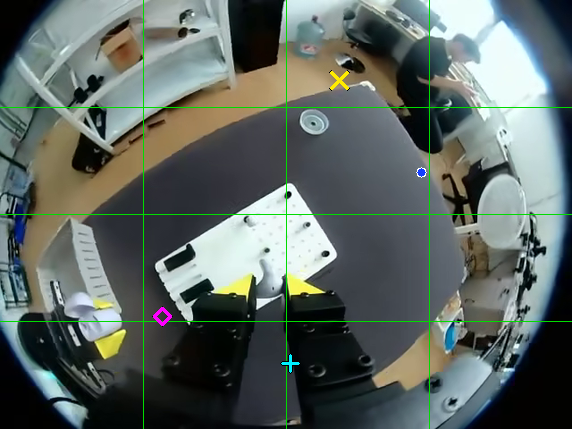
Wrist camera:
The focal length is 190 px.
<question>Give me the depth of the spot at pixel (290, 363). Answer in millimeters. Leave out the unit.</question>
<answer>273</answer>
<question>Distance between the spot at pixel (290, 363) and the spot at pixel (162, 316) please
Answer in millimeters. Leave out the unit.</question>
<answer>264</answer>
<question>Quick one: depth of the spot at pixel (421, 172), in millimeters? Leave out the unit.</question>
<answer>376</answer>
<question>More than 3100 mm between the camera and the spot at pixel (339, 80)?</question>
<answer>nope</answer>
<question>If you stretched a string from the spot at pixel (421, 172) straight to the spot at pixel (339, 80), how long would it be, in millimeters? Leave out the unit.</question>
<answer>1463</answer>
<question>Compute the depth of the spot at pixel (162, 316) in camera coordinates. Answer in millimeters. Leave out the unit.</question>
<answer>274</answer>
